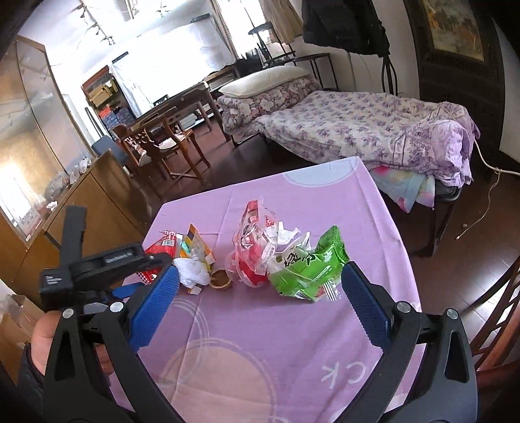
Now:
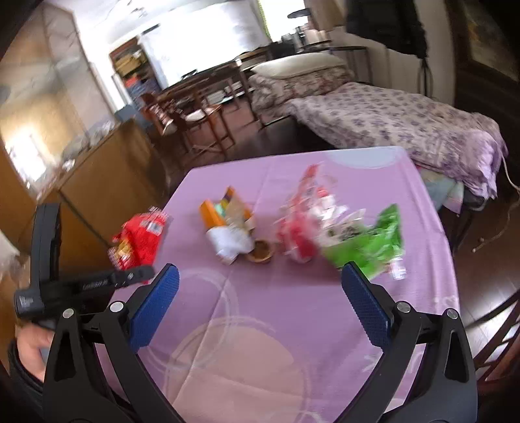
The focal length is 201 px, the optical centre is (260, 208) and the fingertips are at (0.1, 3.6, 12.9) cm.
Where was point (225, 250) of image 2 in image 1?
[188, 282]
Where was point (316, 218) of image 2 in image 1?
[261, 248]
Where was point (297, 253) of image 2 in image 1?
[248, 281]
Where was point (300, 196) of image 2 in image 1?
[244, 230]
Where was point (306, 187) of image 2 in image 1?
[249, 220]
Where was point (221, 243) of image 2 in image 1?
[183, 277]
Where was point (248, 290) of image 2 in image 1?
[215, 314]
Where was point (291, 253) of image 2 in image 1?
[243, 281]
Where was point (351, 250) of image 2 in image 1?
[291, 276]
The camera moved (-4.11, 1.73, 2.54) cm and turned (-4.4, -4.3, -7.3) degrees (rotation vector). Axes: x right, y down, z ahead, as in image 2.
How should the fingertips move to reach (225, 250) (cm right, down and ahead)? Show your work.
Same point in image 1: (188, 282)
Lens distortion: too large to triangulate
Estimated depth ≈ 20.8 cm
Right of the camera ≈ -3.8 cm
Down from the camera ≈ 4.4 cm
From the fingertips = (right, down, depth) - fingertips = (-3.8, 4.4, 20.8) - (0.1, 3.6, 12.9) = (-3.9, 0.8, 7.9) cm
Would closing now pinch that exact spot? no
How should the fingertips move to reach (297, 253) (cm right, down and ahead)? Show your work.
Same point in image 1: (248, 281)
Lens distortion: small
Corrected for the turn = (248, 281) rotated by (4.4, 4.3, 7.3) degrees = (255, 263)
Shift in x = 255 - 297 = -42 px
Pixels from centre = 255 - 260 = -5 px
Depth = (focal length * move right - pixels from centre * move ahead) / shift = (201 * (-4.11) - (-5) * 2.54) / (-42) = (-826.11 - (-12.7)) / (-42) = -813.41 / (-42) = 19.4 cm
Right of the camera ≈ 3.6 cm
Down from the camera ≈ 4.5 cm
From the fingertips = (right, down, depth) - fingertips = (3.6, 4.5, 19.4) - (0.1, 3.6, 12.9) = (3.5, 0.9, 6.5) cm
Would closing now pinch that exact spot? no
